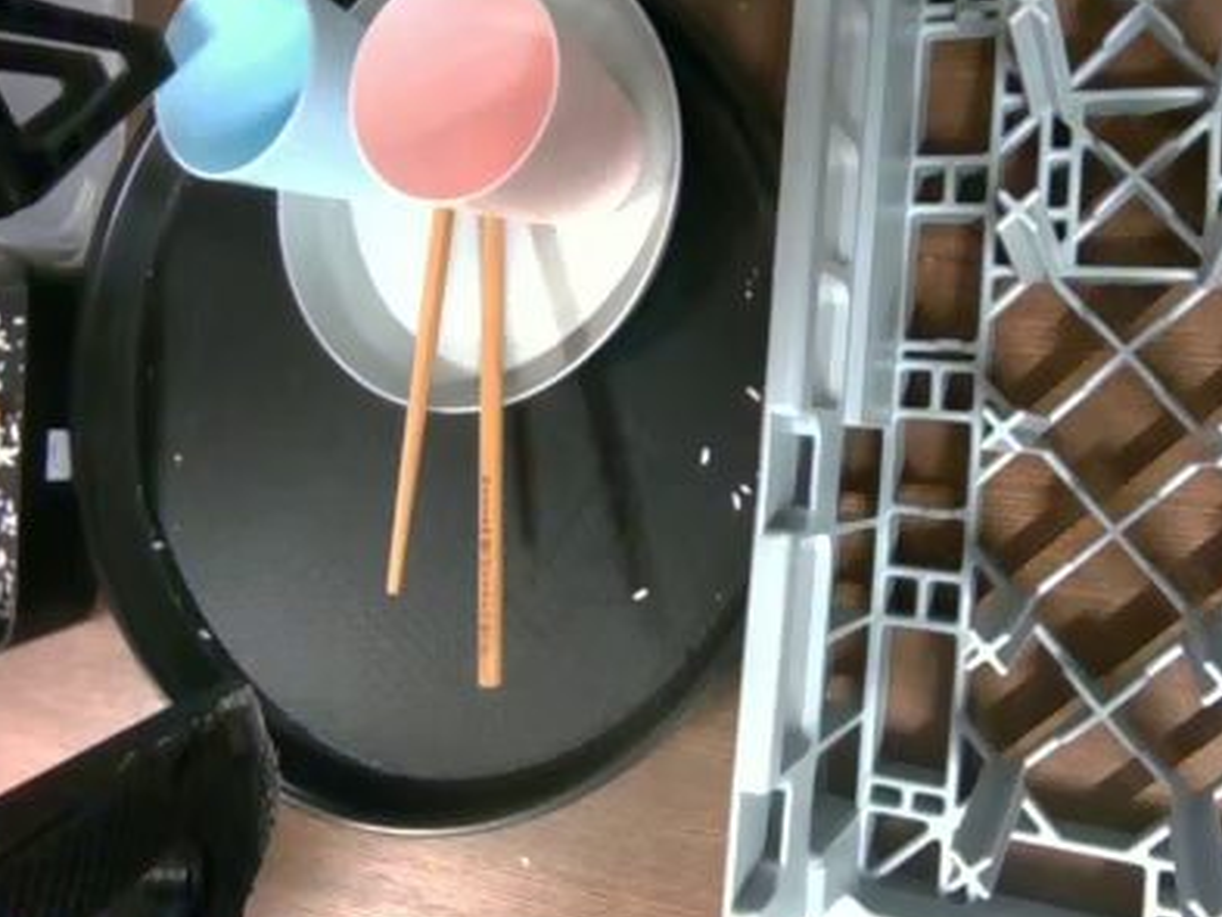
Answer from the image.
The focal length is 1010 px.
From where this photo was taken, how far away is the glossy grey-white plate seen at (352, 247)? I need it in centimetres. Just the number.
42.9

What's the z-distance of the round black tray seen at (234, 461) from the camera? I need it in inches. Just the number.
17.7

